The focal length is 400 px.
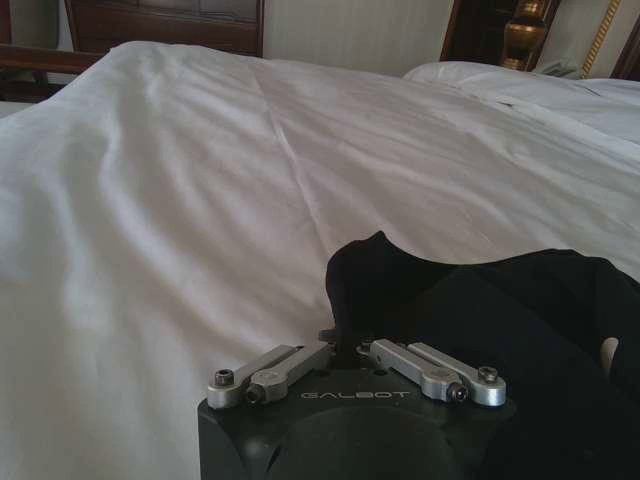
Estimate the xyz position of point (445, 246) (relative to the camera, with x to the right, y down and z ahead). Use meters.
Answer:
(0.115, 0.001, 0.365)

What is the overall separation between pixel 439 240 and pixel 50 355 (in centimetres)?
30.8

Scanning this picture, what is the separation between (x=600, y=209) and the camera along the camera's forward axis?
0.503 m

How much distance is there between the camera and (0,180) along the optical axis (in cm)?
34.0

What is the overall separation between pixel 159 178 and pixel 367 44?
322.3cm

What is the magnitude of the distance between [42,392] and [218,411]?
0.107m

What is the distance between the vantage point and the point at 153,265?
27.2cm

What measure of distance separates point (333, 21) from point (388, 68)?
59.4 centimetres

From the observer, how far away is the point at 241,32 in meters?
2.523

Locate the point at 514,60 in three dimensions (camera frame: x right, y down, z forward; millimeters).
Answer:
(1078, -1034, 2185)

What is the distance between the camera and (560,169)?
605mm

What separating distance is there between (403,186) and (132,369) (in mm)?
355

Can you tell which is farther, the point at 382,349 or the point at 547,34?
the point at 547,34

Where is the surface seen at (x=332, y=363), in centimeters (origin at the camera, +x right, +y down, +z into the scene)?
(0.4, 4.9, 16.3)

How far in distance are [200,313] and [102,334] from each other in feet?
0.172

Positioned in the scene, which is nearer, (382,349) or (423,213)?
(382,349)

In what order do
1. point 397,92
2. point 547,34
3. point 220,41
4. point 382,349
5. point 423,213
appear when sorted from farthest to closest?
point 220,41, point 547,34, point 397,92, point 423,213, point 382,349

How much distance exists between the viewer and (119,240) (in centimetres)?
29.3

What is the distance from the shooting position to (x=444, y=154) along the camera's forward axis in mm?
586

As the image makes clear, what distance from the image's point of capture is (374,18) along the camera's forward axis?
10.093 feet

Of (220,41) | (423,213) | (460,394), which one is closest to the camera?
(460,394)

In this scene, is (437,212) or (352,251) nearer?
(352,251)

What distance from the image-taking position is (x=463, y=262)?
347 mm
